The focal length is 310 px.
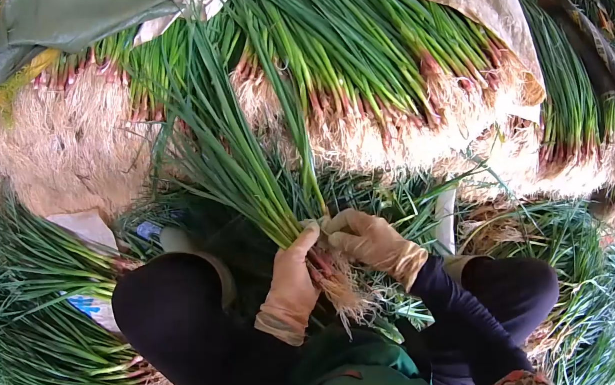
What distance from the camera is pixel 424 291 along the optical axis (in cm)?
35.7

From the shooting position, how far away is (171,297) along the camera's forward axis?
1.168 feet

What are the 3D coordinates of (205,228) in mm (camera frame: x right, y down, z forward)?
(-223, 77, 639)

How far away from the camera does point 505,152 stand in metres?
0.58

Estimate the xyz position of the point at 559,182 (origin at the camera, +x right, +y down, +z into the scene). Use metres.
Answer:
(0.651, -0.035, 0.601)

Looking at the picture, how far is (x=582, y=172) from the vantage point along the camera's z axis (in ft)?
1.85

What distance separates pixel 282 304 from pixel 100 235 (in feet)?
1.92

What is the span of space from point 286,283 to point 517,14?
780mm

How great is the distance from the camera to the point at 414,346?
17.12 inches

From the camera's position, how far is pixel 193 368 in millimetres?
349

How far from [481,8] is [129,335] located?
807 millimetres

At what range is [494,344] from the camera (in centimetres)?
30.7

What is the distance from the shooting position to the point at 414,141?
52.2 cm

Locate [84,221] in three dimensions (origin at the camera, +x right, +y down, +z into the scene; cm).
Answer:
(-57.4, 6.8, 63.4)

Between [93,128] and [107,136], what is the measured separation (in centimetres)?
3.4

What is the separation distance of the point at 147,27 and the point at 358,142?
470mm

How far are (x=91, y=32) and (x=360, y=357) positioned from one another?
65.6 cm

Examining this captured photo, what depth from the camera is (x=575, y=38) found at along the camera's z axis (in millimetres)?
605
